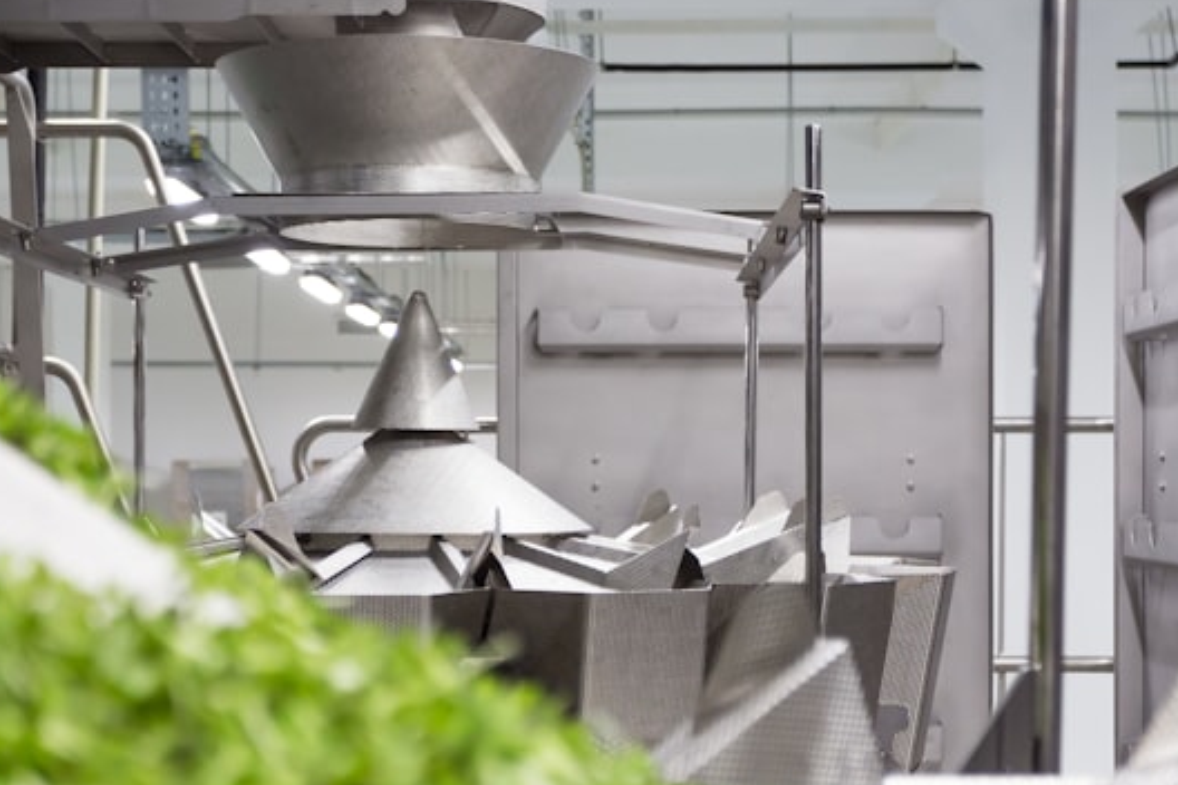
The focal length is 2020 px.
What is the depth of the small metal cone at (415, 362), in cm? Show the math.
Edges: (415, 291), (415, 433)
Real size ~ 22.1 cm
Size in the image = 433 - 291 = 142 px
Depth = focal length * real size / size in the image = 2020 * 22.1 / 142 = 314.4 cm
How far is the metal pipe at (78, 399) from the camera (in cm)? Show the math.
Edges: (43, 357), (109, 448)
Real size ~ 18.9 cm
Size in the image = sqrt((109 - 43)**2 + (448 - 357)**2) = 112 px
Depth = focal length * real size / size in the image = 2020 * 18.9 / 112 = 340.9 cm
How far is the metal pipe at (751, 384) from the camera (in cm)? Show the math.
Edges: (753, 283), (750, 508)
Real size ~ 37.0 cm
Size in the image = sqrt((753 - 750)**2 + (508 - 283)**2) = 225 px
Depth = focal length * real size / size in the image = 2020 * 37.0 / 225 = 332.2 cm
